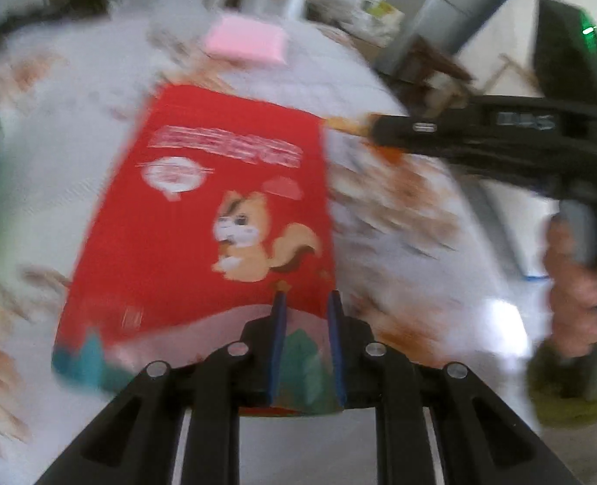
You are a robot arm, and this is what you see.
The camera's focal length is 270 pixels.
### the depth at the spot at pixel [420, 173]? A rough figure will do.
About 231 millimetres from the camera.

### please estimate depth for the spot at pixel [262, 150]
A rough figure will do.
I'd say 174 millimetres.

### How far does the camera sit from the spot at pixel [351, 392]? A rough figure will do.
Somewhere near 62 millimetres.

### Find the depth of the spot at pixel [298, 336]. A rough figure will do.
117 millimetres or so.

### Camera distance of the spot at pixel [93, 273]? A rough figure will do.
Around 105 millimetres.

### Checking: how far is the spot at pixel [250, 246] from my camera right now? A rough figure will do.
It's about 141 millimetres away.

### Determine the distance from the spot at pixel [250, 246] to the spot at pixel [351, 392]. A rough figure will do.
Close to 96 millimetres.

